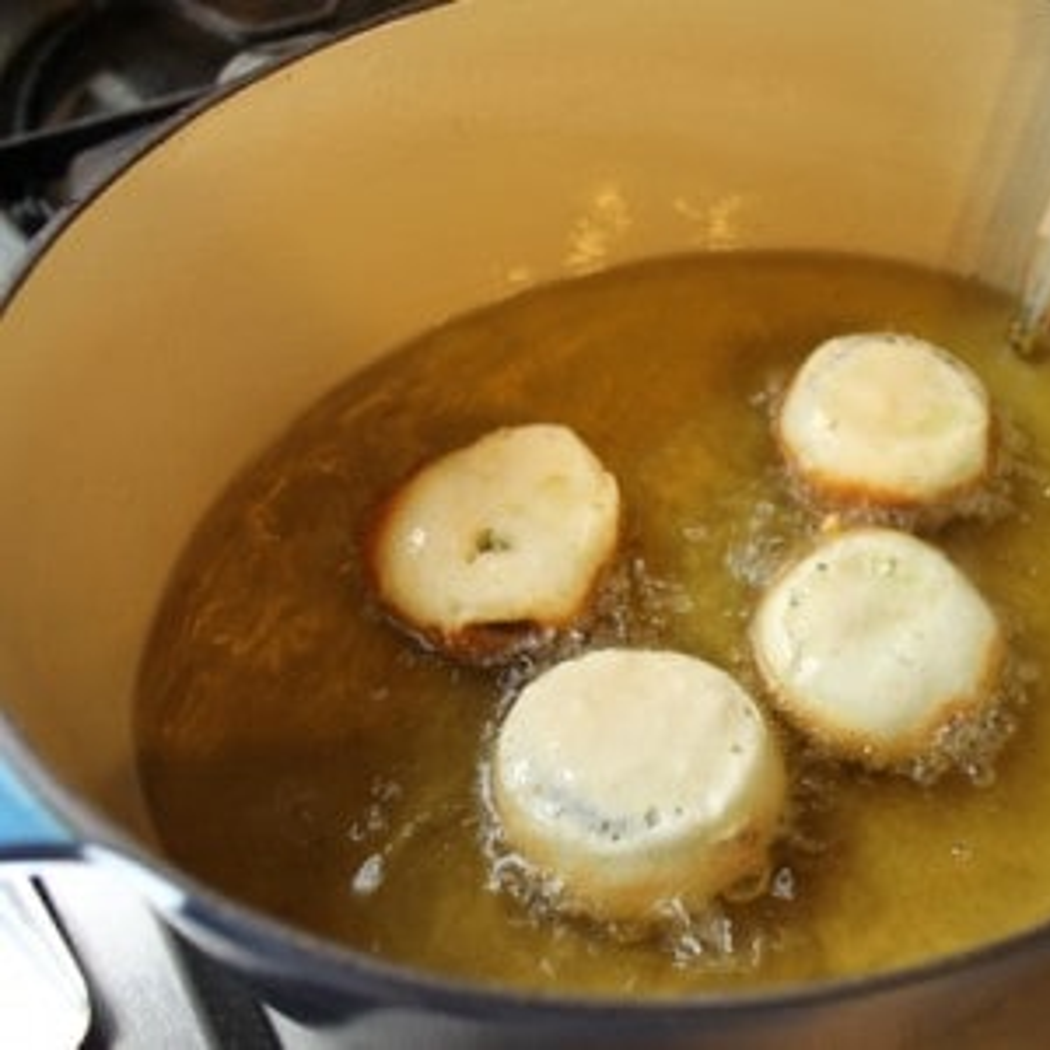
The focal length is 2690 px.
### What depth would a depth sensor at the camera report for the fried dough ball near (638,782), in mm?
519 millimetres

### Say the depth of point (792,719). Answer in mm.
554 millimetres

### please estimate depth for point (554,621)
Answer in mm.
564 millimetres

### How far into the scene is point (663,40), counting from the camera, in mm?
609 millimetres

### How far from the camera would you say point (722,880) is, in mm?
522 millimetres

